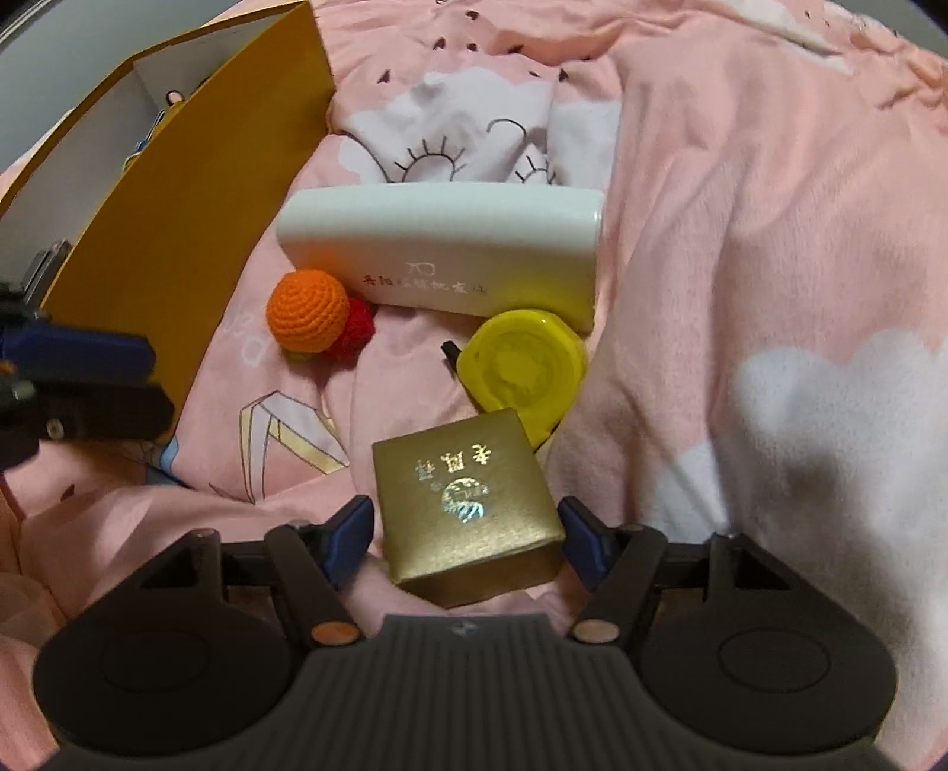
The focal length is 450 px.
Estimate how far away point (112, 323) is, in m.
0.15
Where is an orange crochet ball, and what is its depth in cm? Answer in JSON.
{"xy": [307, 309], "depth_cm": 19.4}
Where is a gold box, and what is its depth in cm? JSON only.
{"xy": [472, 525], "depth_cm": 12.7}
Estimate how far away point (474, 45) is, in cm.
25.7
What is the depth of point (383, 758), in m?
0.03
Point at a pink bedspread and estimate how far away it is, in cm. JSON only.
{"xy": [765, 389], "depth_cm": 8.6}
